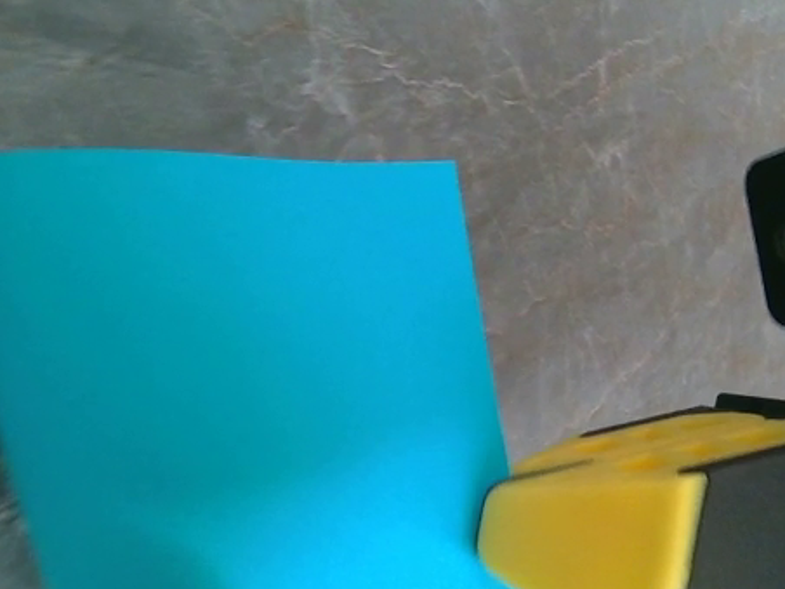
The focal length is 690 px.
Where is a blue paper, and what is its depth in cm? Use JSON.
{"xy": [228, 351], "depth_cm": 10.5}
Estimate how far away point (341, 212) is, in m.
0.115
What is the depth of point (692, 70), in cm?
31.0
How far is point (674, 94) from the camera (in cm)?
29.9
